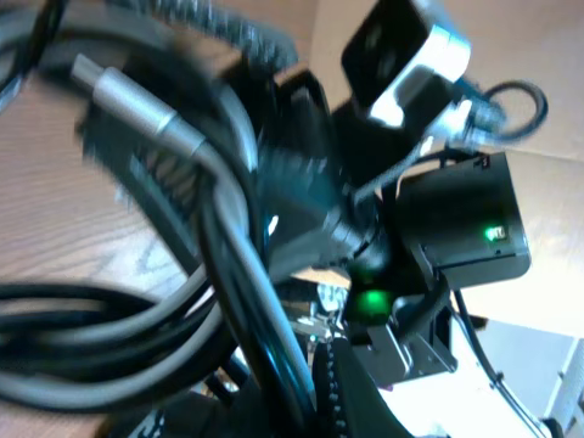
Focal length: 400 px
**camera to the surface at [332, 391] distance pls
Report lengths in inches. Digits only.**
2.8

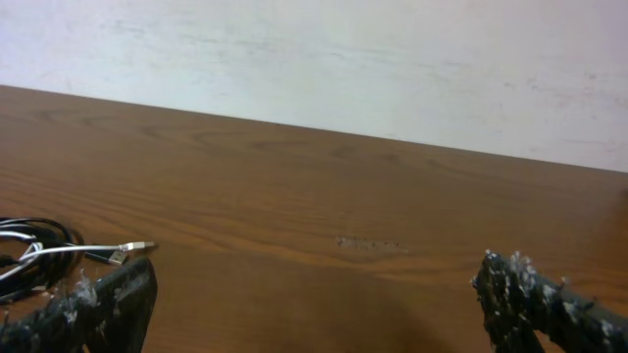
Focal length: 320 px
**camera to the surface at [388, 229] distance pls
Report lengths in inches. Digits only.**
15.1

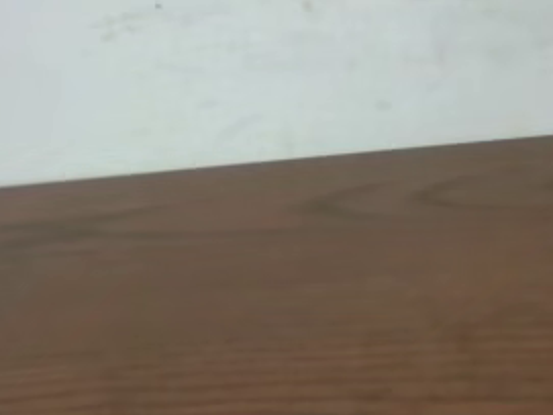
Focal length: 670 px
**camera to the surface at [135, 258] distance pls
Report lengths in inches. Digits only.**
19.9

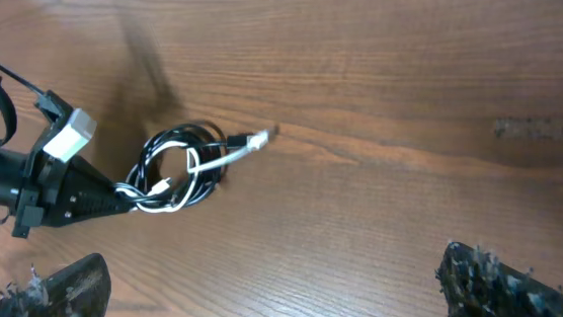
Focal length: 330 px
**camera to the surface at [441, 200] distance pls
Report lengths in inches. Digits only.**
10.4

